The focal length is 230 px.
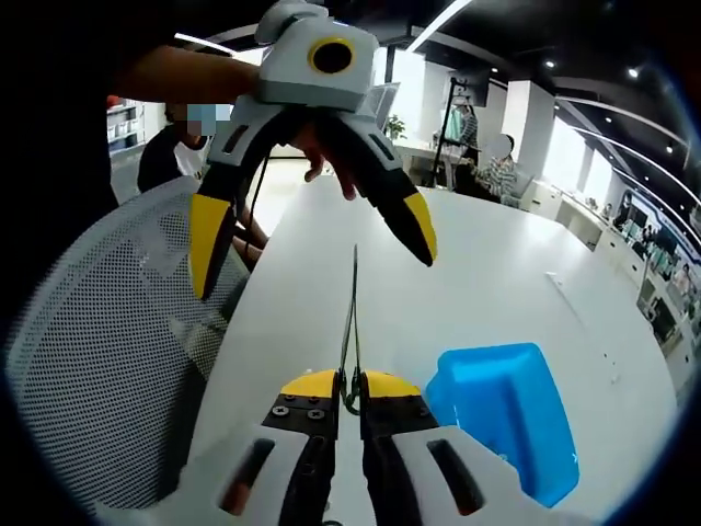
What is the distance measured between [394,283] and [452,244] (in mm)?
190

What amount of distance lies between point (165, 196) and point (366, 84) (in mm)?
225

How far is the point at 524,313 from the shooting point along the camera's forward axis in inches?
11.02

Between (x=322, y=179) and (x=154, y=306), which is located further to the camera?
(x=322, y=179)

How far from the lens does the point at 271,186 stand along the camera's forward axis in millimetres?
2819

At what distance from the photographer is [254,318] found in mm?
239

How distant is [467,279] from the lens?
1.100 ft

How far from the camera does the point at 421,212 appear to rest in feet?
0.50

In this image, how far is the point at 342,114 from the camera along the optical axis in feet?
0.47

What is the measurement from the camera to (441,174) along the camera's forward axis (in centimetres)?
217.2

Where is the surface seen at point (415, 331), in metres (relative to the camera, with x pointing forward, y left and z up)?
(0.249, -0.072, -0.071)

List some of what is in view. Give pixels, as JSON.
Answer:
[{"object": "mesh chair", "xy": [100, 363]}]

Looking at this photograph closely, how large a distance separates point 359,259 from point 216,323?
8.72 inches

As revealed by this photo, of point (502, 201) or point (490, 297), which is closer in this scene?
point (490, 297)

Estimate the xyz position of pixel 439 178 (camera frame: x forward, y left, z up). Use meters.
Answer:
(2.222, -0.941, 0.971)

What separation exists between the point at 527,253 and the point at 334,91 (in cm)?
55.0

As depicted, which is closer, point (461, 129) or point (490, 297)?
point (490, 297)

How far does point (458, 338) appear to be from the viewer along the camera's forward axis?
24.3 centimetres
